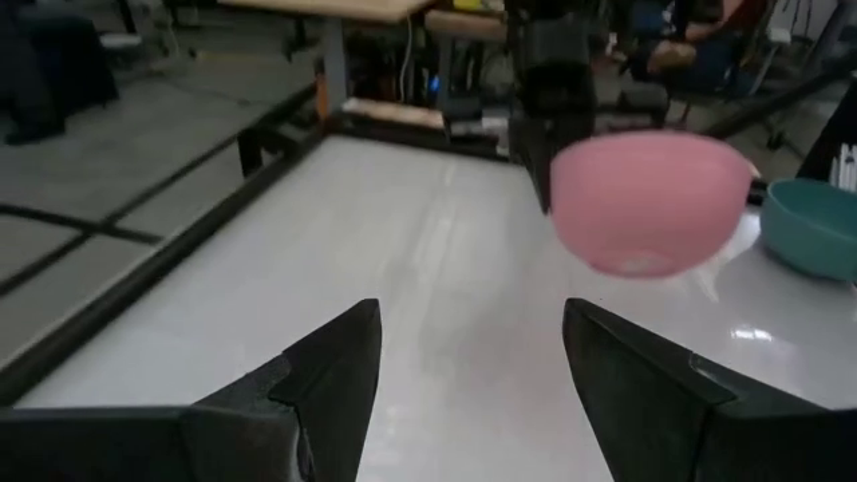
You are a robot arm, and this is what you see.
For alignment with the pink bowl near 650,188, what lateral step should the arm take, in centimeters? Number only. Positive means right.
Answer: 13.1
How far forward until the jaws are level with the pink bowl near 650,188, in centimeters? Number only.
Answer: 18.2
